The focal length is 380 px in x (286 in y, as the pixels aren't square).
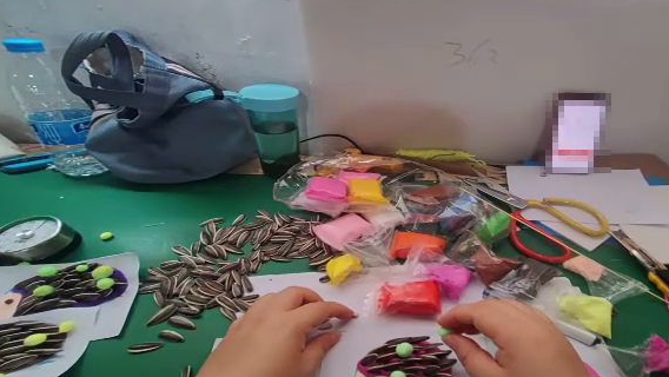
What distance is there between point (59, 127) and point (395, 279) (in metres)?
0.498

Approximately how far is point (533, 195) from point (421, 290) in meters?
0.270

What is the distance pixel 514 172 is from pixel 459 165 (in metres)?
0.091

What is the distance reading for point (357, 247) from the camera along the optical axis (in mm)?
437

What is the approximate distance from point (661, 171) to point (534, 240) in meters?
0.308

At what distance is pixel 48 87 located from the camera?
21.73 inches

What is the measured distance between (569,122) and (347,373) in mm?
502

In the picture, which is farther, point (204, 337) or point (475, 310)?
point (204, 337)

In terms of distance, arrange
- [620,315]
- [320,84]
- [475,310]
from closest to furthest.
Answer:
[475,310] → [620,315] → [320,84]

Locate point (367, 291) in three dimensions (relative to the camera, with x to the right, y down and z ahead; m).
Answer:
(0.037, 0.143, 0.408)

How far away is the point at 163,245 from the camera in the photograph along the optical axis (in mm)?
493

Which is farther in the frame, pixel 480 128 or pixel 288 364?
pixel 480 128

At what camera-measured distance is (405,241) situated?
45.5 centimetres

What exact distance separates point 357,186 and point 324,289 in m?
0.173

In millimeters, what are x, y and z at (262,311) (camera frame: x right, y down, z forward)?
(-57, 139, 358)

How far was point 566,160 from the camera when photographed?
19.97 inches

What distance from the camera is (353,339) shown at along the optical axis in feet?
1.209

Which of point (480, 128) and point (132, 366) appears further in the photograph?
point (480, 128)

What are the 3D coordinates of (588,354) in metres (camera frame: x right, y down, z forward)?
(0.238, 0.210, 0.321)

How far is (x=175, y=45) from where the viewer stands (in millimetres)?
547

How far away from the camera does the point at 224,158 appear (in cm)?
58.6

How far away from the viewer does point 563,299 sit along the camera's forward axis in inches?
13.91

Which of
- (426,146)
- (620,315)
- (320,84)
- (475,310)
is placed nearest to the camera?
(475,310)
